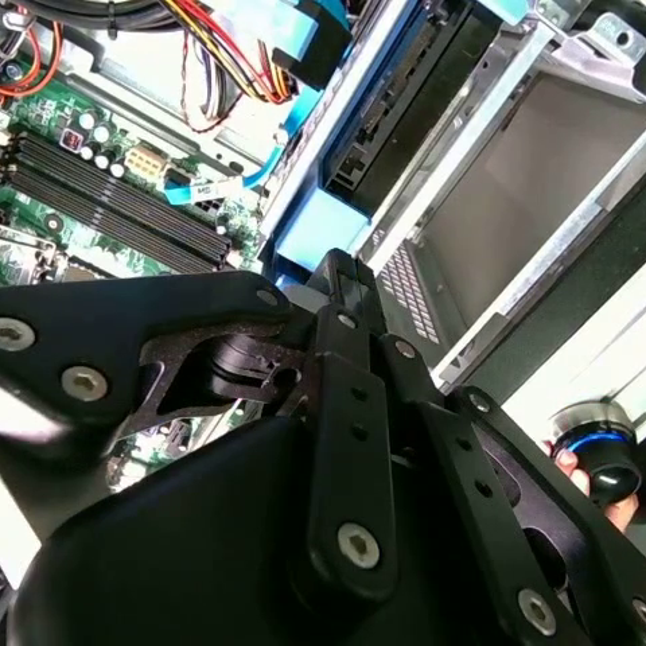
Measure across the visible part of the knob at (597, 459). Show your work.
Real size ≈ 8.0 cm
Edge pixels: (583, 401), (609, 505)
Apparent size = √((609 − 583)² + (505 − 401)²) = 107 px
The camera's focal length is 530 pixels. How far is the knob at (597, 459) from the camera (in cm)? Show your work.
Distance from the camera = focal length × real size / apparent size = 530 × 8.0 / 107 = 39.6 cm
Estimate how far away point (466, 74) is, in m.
0.155
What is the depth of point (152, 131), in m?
0.303
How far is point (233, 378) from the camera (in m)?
0.112
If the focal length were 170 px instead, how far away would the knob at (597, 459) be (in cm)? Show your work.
Distance from the camera = focal length × real size / apparent size = 170 × 8.0 / 107 = 12.7 cm
